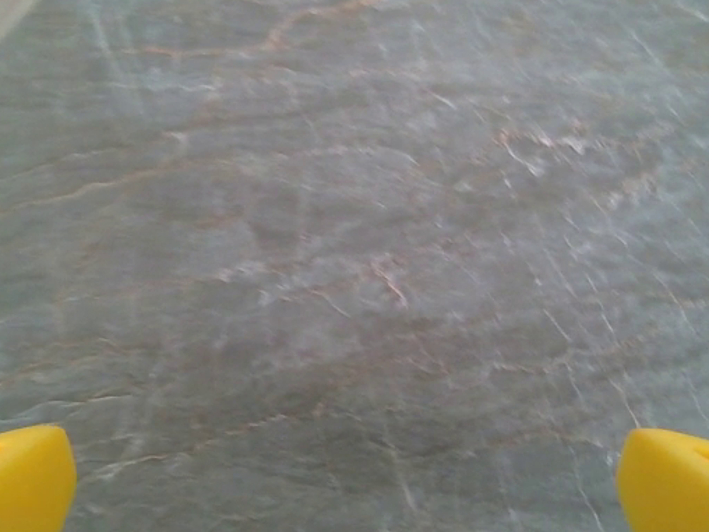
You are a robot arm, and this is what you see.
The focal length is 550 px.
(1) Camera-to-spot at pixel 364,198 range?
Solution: Approximately 222 mm.
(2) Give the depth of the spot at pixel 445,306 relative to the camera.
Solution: Approximately 194 mm.
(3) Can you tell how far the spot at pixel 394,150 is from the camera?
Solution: Approximately 238 mm.
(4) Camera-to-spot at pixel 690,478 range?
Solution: Approximately 78 mm.
